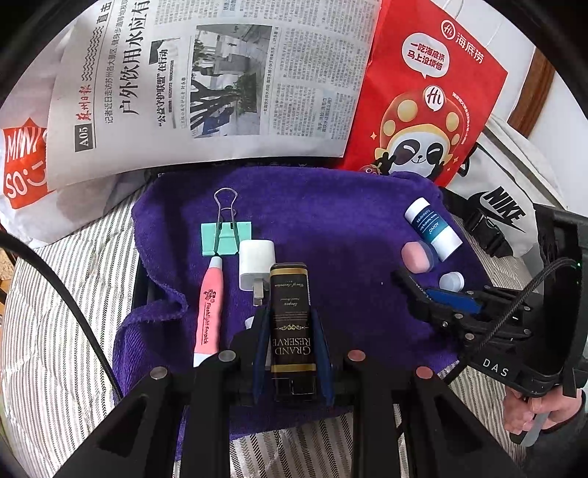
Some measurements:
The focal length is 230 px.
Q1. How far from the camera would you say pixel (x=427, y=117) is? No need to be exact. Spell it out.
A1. One hundred ninety-three millimetres

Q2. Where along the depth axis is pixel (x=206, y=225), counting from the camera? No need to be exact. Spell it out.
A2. One hundred sixty-nine millimetres

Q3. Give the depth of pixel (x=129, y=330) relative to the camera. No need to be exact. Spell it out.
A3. One hundred one millimetres

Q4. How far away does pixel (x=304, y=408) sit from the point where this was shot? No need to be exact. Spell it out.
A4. One hundred twenty-two millimetres

